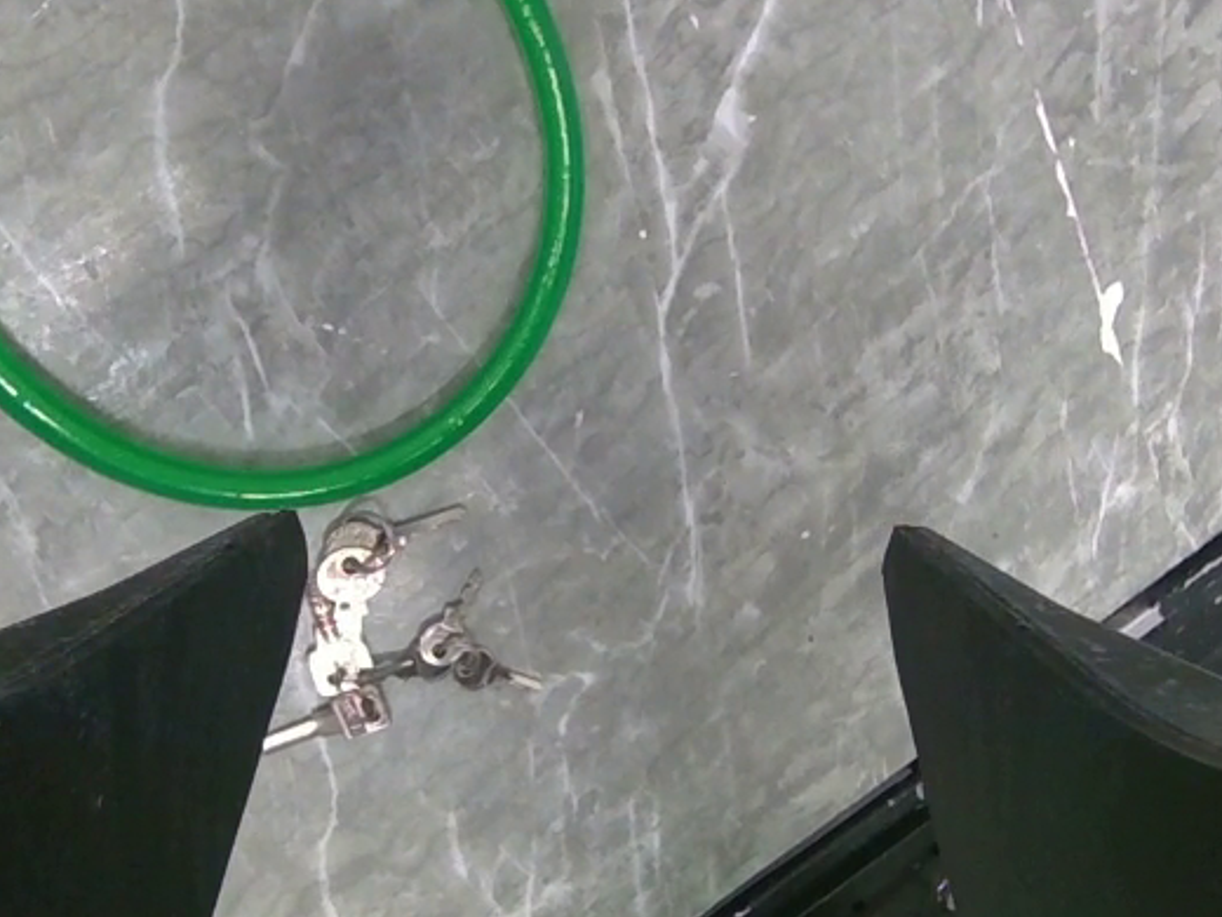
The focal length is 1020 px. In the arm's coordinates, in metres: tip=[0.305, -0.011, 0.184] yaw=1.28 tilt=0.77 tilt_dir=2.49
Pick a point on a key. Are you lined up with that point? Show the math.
Key: pixel (348, 584)
Spot straight below the gripper: (428, 383)
Offset right in the image ~ -0.026 m
Offset up in the image ~ -0.062 m
Image right, in the arm's axes = (cos(yaw), sin(yaw)) = (cos(1.28), sin(1.28)) = (0.287, 0.958)
Image up, in the arm's axes = (-sin(yaw), cos(yaw)) = (-0.958, 0.287)
Move = offset right * image right + offset up * image up = -0.026 * (0.287, 0.958) + (-0.062) * (-0.958, 0.287) = (0.052, -0.043) m
Target = tip + move = (0.305, -0.011) + (0.052, -0.043) = (0.357, -0.054) m
Distance to move = sqrt(0.052**2 + (-0.043)**2) = 0.067 m
Lined up (within 0.02 m)? 0.067 >= 0.02, so no
